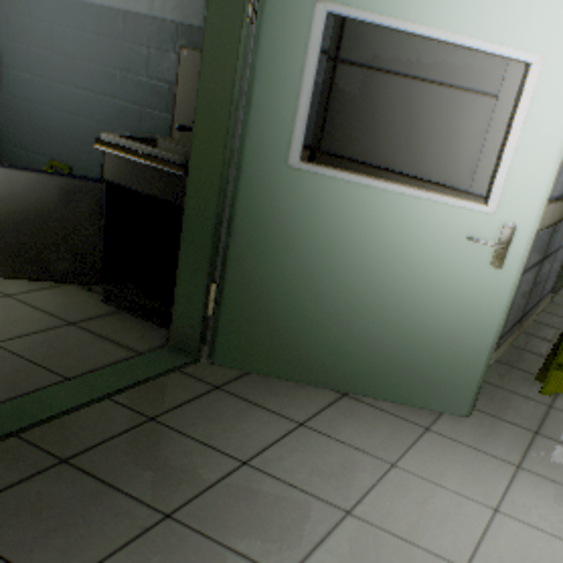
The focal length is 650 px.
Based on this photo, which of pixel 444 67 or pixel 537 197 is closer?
pixel 537 197

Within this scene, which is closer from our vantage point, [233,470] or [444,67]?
[233,470]

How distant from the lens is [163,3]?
4.30 metres

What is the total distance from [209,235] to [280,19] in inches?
39.6

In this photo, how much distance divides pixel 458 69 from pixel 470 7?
540 mm

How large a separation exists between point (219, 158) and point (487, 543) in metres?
2.14

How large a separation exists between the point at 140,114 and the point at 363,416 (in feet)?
8.10

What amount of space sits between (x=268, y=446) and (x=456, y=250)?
1338 mm

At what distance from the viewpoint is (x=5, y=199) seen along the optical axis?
3850 millimetres

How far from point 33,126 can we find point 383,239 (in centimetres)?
294

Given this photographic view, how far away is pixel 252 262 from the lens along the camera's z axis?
3352 mm

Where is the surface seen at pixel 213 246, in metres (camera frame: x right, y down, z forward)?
(-0.33, -0.15, 3.41)

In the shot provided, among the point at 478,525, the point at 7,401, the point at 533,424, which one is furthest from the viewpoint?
the point at 533,424

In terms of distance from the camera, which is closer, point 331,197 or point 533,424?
point 331,197

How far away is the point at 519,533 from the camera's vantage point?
249 centimetres

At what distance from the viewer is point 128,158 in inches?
148

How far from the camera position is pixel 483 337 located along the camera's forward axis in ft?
10.9

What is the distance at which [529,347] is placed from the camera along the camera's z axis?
5.03 meters

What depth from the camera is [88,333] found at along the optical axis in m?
3.69

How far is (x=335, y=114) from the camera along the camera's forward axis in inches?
153

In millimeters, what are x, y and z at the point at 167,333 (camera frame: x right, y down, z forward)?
(-662, 331, 3900)

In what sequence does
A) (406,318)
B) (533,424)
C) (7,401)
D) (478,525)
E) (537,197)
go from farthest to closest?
(533,424)
(406,318)
(537,197)
(7,401)
(478,525)

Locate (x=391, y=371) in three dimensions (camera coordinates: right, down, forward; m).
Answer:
(0.60, 0.49, 3.42)
